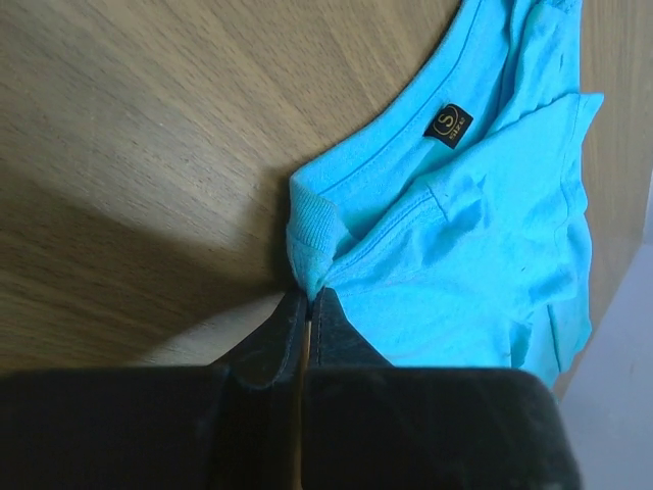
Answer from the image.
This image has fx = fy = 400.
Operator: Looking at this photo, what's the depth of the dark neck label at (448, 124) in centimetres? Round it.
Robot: 18
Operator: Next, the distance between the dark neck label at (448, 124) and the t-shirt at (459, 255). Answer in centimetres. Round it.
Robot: 8
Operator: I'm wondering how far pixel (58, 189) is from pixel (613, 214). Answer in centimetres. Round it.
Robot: 63
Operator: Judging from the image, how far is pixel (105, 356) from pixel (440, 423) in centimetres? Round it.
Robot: 11
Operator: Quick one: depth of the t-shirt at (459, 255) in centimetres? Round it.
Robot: 22
